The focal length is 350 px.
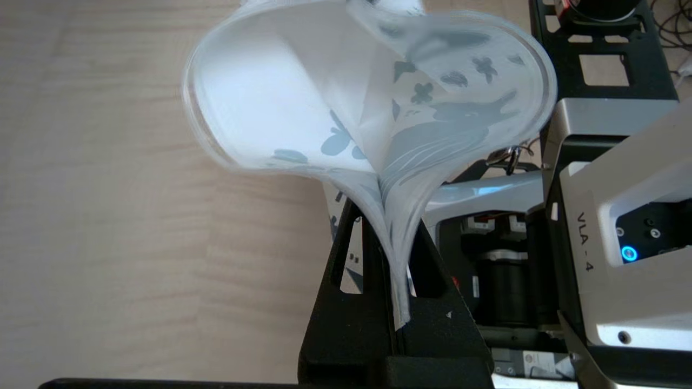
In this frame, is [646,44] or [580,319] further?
[646,44]

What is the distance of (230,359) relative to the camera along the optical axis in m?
0.180

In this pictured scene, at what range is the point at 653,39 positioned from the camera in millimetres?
459

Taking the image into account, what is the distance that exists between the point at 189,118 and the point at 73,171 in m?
0.077

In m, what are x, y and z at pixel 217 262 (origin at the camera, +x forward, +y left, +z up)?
(0.198, 0.072, -0.036)

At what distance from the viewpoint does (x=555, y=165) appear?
1.388 feet

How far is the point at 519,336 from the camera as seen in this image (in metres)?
0.746

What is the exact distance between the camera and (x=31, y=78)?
0.788 feet

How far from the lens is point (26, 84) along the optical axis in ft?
0.782

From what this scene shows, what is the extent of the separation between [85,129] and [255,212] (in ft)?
0.423

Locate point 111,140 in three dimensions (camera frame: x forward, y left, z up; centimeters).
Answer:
(22.4, 15.1, 3.8)

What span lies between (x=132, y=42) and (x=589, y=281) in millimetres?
460

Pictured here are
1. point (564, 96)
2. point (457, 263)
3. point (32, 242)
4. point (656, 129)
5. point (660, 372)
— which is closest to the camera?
point (32, 242)

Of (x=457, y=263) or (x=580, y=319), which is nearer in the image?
(x=580, y=319)

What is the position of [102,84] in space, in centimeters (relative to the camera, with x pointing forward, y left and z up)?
(23.9, 16.7, 7.9)

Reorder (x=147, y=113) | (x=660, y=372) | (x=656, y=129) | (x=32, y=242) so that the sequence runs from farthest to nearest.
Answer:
1. (x=660, y=372)
2. (x=656, y=129)
3. (x=147, y=113)
4. (x=32, y=242)

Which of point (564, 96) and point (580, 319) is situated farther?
point (564, 96)

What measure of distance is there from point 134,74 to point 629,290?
1.417ft

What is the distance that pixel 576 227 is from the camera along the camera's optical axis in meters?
0.380

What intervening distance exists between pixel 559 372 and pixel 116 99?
0.835 metres

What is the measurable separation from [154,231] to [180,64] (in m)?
0.122

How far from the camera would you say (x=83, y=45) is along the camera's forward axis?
25.1 cm

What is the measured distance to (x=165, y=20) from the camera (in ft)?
0.856
